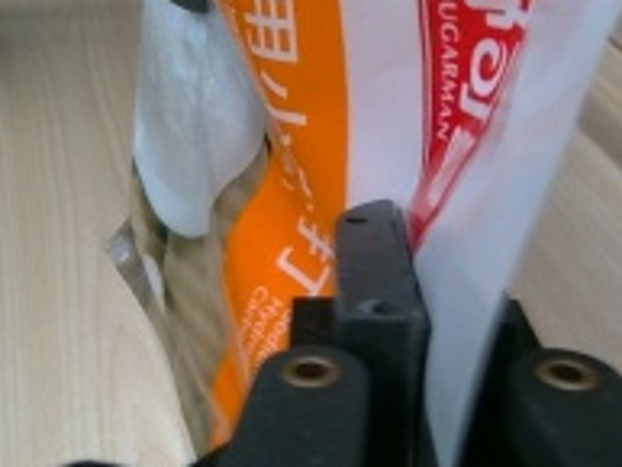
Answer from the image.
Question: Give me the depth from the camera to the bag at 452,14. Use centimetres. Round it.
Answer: 9

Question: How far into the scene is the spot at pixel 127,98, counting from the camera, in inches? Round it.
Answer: 12

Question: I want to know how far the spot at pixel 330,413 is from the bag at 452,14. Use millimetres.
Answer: 56

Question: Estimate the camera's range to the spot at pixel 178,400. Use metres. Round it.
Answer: 0.20

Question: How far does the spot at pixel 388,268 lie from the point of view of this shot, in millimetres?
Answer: 86

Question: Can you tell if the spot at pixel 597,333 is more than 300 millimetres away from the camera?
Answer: no

